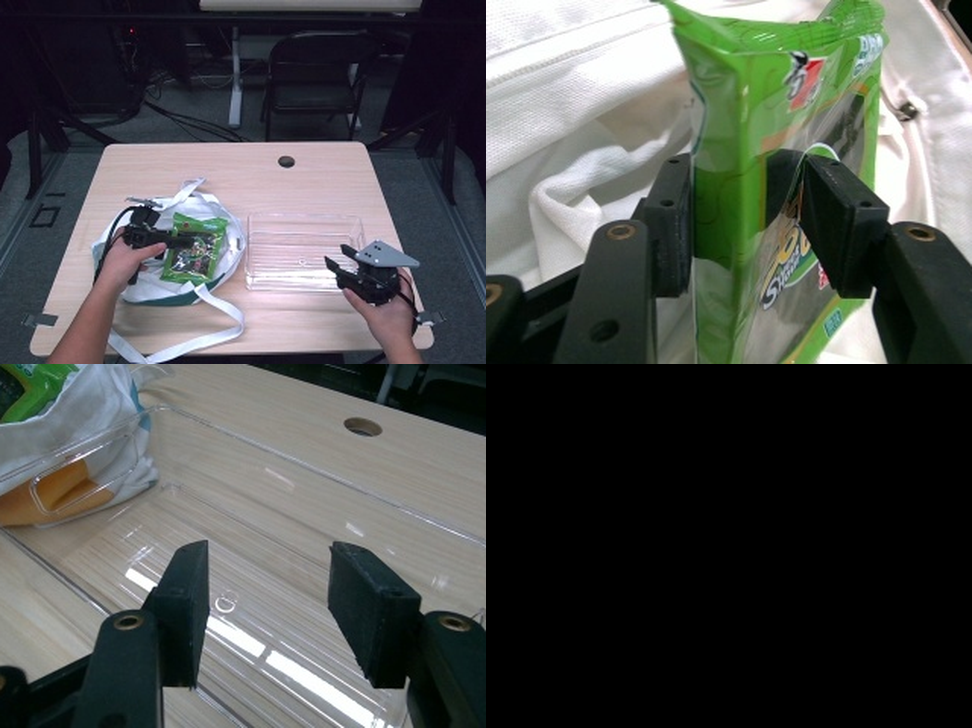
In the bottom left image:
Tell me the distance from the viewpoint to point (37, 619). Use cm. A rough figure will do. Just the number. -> 22
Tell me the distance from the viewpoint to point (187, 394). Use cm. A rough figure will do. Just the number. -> 45
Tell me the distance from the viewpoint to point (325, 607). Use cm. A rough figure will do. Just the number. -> 24
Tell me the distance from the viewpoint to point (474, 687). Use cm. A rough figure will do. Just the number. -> 5
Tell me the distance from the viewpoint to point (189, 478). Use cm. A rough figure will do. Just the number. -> 33
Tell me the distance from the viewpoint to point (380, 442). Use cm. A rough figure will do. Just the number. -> 40
